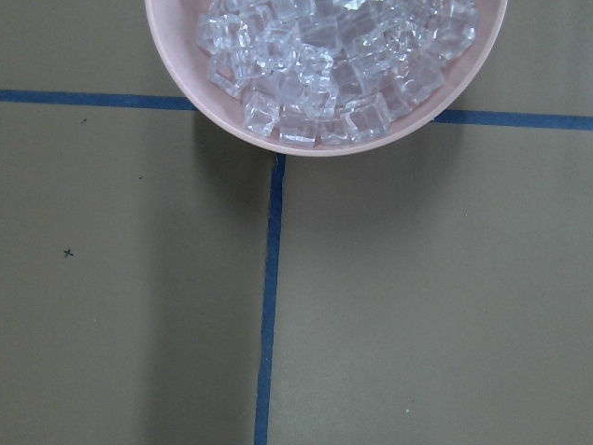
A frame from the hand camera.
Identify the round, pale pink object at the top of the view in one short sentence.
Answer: It is a bowl.
Checking: how far is the surface at [561, 316] from the pink ice bowl at [324, 75]? Report lengths in cm. Roughly is fine. Leave out the unit.
Answer: 25
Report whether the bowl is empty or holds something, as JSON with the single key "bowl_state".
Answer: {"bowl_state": "holds something"}
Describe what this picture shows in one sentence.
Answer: A pale pink bowl of clear, ice-like cubes sits on a grey surface marked with dark blue lines.
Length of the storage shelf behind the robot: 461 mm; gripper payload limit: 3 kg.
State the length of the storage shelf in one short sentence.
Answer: The storage shelf is 461 mm long.
How far does the surface at [155, 324] lie from the point of view of this shot? Report lengths in cm. Roughly is fine. Leave out the unit.
Answer: 35
